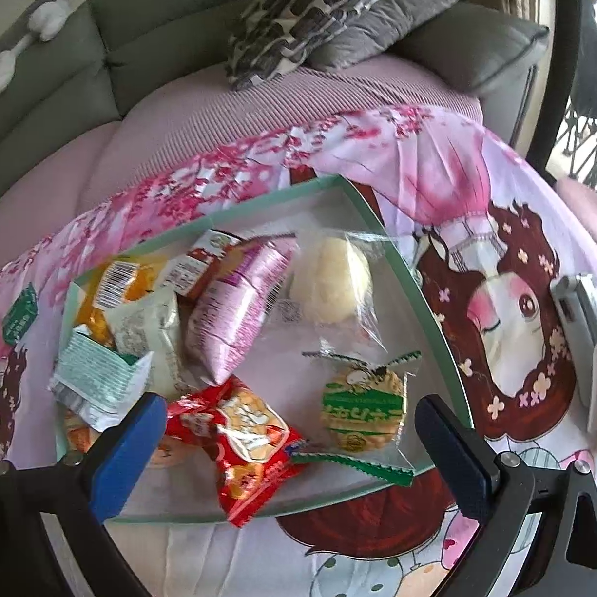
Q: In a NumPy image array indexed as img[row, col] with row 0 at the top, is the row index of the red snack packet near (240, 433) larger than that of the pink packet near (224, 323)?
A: yes
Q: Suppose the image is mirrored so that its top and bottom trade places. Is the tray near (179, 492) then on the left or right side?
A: left
